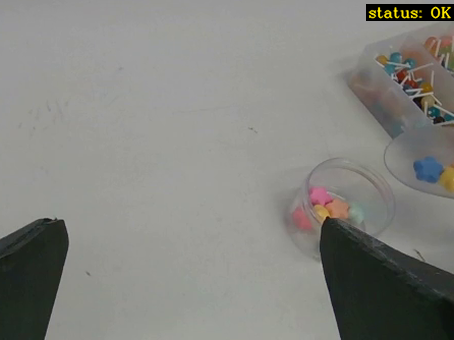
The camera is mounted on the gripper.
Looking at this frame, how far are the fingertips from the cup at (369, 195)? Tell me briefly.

The cup at (369, 195) is located 36.4 cm from the end effector's fingertips.

